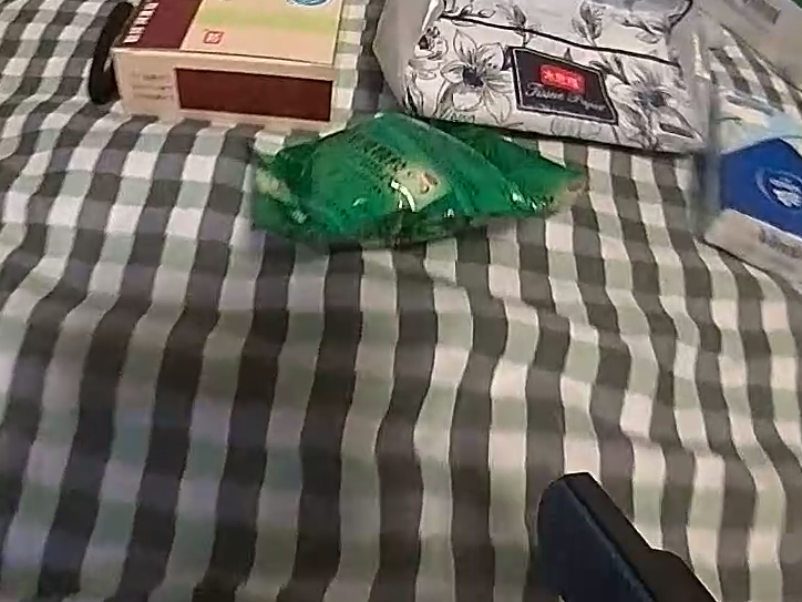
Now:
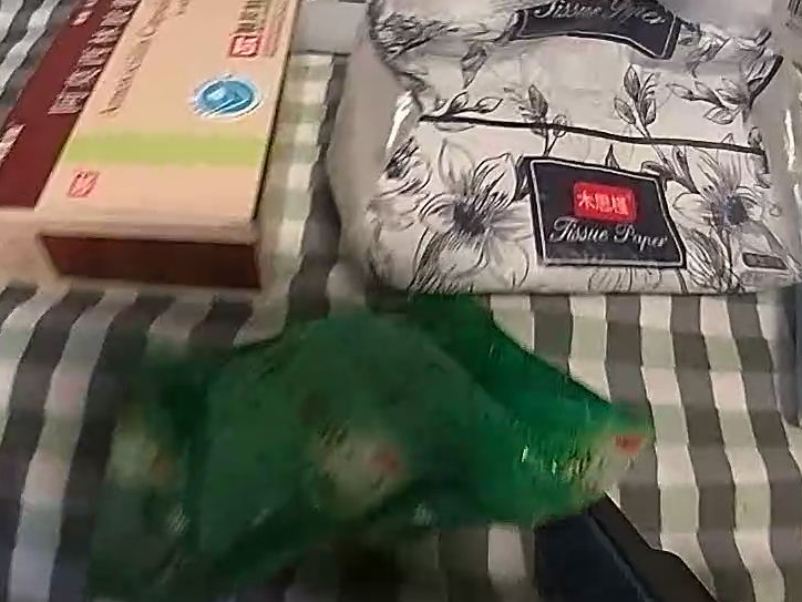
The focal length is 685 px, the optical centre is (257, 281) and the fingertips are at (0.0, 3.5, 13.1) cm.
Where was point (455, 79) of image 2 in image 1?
out of view
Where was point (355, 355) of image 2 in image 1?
[409, 134]
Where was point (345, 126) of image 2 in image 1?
[389, 21]
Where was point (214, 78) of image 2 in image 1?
out of view
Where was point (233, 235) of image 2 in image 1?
[318, 74]
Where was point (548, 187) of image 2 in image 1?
[525, 65]
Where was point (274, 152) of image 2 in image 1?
[338, 38]
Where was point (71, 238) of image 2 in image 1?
[200, 72]
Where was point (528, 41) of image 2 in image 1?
out of view
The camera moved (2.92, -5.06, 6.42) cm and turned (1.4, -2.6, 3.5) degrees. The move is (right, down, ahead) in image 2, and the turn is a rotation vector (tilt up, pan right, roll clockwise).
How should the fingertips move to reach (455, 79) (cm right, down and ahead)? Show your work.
In image 1: out of view, so can't triangulate
Depth by eye: about 14.3 cm
Right of the camera: about 4.4 cm
Down from the camera: about -4.5 cm
From the fingertips = (right, down, depth) - fingertips = (4.4, -4.5, 14.3) - (0.0, 3.5, 13.1) = (4.4, -8.0, 1.2) cm
Between the fingers? no
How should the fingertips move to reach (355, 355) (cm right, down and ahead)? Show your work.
In image 1: (409, 134)
Lens distortion: small
With the camera's turn undone = (409, 134) rotated by (-1.4, 2.6, -3.5) degrees = (432, 140)
Disparity in y = 140 - 355 = -215 px
Pixels from centre = 140 - 281 = -141 px
Depth = (focal length * move down - pixels from centre * move ahead) / disparity = (685 * (-5.06) - (-141) * 6.42) / (-215) = (-3466.1 - (-905.22)) / (-215) = -2560.88 / (-215) = 11.9 cm
Right of the camera = (x - centre x) * depth / focal length = (355 - 257) * 11.9 / 685 = 1.7 cm
Down from the camera = (y - centre y) * depth / focal length = (355 - 281) * 11.9 / 685 = 1.3 cm
From the fingertips = (right, down, depth) - fingertips = (1.7, 1.3, 11.9) - (0.0, 3.5, 13.1) = (1.7, -2.2, -1.2) cm
Between the fingers? no
